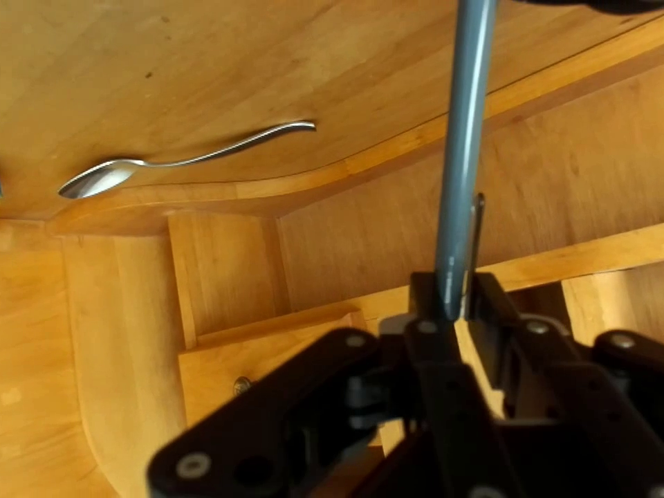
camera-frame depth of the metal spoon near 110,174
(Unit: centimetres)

The metal spoon near 110,174 sits about 41.8 centimetres away.

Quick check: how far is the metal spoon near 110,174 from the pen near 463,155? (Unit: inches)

13.9 inches

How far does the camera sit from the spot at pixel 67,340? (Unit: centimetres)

Roughly 52.8 centimetres.

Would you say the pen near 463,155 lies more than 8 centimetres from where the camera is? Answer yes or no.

yes

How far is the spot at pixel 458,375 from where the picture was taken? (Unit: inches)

Estimated at 3.9 inches.

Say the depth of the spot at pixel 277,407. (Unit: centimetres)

That's 9.7 centimetres.

